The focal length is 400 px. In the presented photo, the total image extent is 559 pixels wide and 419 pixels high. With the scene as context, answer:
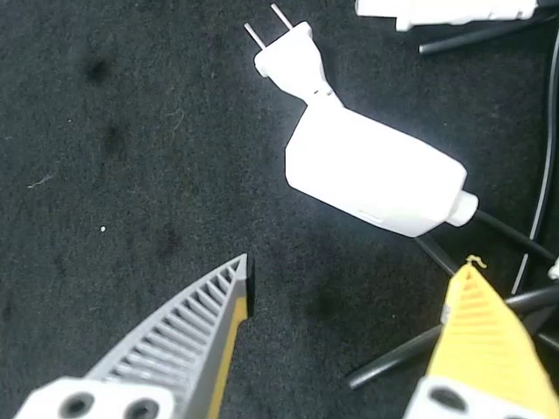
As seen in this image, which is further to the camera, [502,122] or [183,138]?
[183,138]

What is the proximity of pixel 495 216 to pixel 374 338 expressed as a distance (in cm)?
5.8

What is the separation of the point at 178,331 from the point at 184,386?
1.8 cm

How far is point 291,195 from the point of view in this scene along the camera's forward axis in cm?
15.3

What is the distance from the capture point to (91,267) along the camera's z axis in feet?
0.587

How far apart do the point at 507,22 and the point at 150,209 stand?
152mm

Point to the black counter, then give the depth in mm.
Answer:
(106, 157), 183 mm

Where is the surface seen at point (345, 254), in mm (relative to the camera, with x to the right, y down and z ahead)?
(27, 18, 145)

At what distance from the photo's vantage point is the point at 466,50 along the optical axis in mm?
139

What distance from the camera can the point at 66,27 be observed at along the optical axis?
20.0 cm

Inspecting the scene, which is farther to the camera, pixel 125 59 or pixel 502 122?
pixel 125 59

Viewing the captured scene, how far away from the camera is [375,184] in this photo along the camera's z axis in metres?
0.116

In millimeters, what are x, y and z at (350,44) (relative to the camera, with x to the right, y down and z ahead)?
(31, -61, 153)

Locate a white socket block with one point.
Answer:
(376, 179)

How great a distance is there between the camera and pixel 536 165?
0.423ft

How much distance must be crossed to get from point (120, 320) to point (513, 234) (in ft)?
0.505

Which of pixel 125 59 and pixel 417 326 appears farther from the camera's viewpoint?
pixel 125 59

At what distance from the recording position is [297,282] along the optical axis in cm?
14.9

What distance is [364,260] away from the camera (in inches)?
5.60
